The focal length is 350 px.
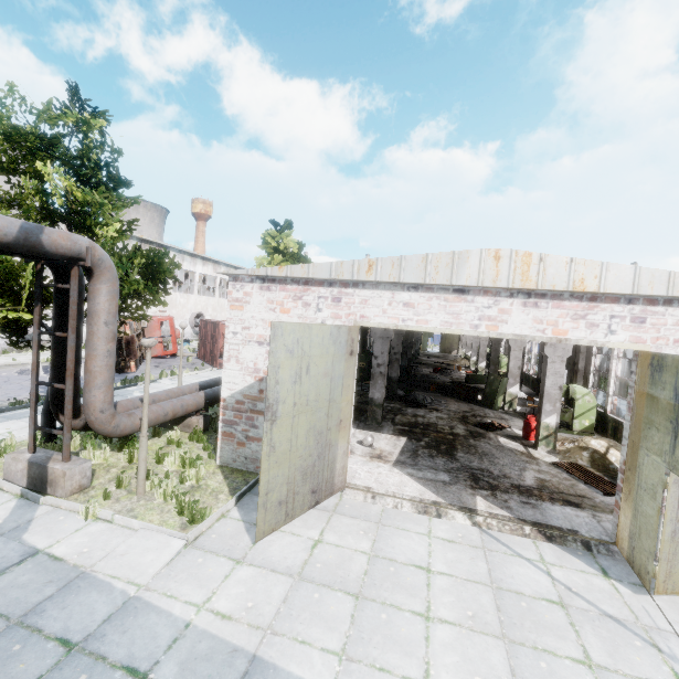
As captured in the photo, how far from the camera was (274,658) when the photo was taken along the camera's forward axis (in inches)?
168

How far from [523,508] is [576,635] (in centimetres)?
338

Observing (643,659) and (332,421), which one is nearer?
(643,659)

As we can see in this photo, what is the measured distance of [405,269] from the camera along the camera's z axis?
7.68 m

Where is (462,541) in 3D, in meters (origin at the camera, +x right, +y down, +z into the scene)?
(2.37, 3.91, 6.93)

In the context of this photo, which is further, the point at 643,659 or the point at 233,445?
the point at 233,445

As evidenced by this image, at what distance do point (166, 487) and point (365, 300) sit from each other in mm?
5913

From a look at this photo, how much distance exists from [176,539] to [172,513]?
100 cm

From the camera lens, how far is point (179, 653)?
13.9 feet

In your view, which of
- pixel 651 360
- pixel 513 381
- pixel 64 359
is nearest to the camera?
pixel 651 360

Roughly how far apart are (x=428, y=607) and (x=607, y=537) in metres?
4.69

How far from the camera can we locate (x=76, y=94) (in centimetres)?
832

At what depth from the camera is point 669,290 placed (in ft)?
21.3

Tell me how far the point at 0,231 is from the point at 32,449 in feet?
15.7

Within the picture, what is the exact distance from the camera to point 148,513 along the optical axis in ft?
22.6

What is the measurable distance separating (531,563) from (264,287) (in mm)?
7905

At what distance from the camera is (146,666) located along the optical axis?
403cm

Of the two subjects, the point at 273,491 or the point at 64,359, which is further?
the point at 64,359

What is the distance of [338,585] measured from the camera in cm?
551

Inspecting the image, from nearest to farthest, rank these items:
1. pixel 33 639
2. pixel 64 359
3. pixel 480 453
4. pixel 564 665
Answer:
pixel 33 639
pixel 564 665
pixel 64 359
pixel 480 453

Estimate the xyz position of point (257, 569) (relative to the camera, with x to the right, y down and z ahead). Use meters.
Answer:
(-1.31, 3.68, 5.70)

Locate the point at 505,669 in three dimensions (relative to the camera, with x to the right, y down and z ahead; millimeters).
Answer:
(2022, 4034, 4409)

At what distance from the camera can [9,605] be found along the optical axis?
15.2 ft
